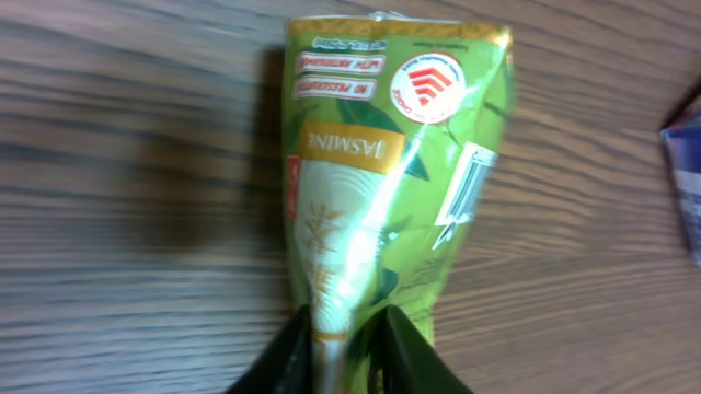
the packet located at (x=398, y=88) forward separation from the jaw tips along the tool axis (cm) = 0.5
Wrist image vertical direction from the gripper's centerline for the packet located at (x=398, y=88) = up
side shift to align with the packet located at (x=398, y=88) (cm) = 1.1 right
